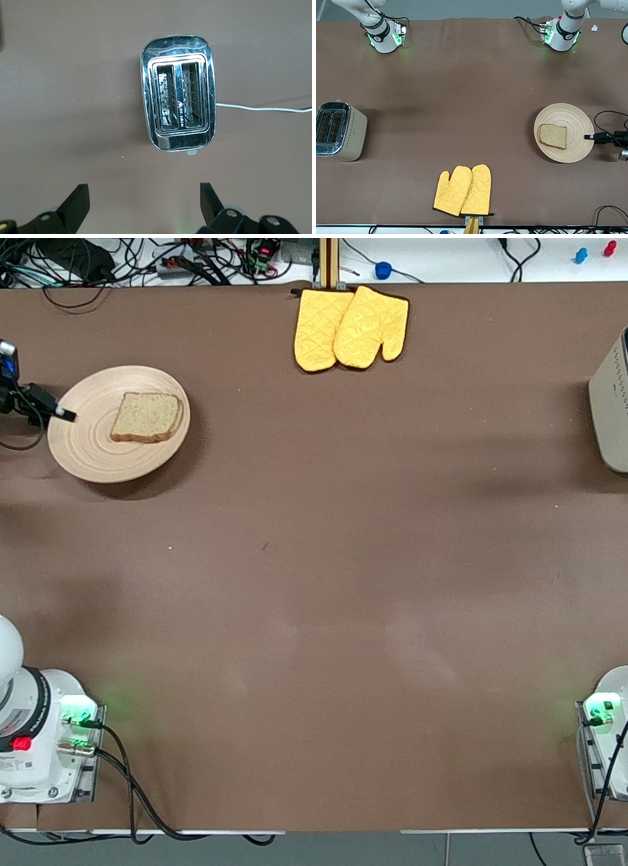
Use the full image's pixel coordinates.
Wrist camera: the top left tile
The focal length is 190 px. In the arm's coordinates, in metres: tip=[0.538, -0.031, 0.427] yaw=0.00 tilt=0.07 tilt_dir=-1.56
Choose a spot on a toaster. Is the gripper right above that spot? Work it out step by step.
Toaster: pixel (177, 92)
Where the gripper would land: (151, 123)
Offset right in the image ~ 0.058 m
Offset up in the image ~ 0.066 m
Image right, in the arm's axes = (cos(yaw), sin(yaw)) = (cos(0.00), sin(0.00)) = (1.000, 0.000)
Image up, in the arm's axes = (-sin(yaw), cos(yaw)) = (0.000, 1.000)
Move = offset right * image right + offset up * image up = 0.058 * (1.000, 0.000) + 0.066 * (0.000, 1.000) = (0.058, 0.066) m
New position = tip + move = (0.538, -0.031) + (0.058, 0.066) = (0.596, 0.035) m
Distance to move = sqrt(0.058**2 + 0.066**2) = 0.088 m
Lined up (within 0.02 m)? 0.088 >= 0.02, so no
